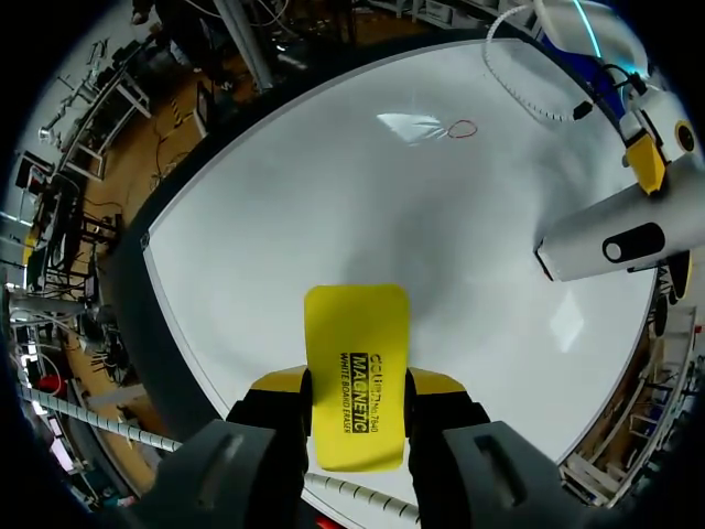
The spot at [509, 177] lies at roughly 0.19 meters from the camera.
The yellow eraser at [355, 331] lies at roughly 0.09 meters from the camera.
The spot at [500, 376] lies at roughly 0.16 meters from the camera.
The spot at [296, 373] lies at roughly 0.09 meters from the camera.
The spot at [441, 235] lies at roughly 0.18 meters from the camera.
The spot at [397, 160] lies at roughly 0.19 meters from the camera.
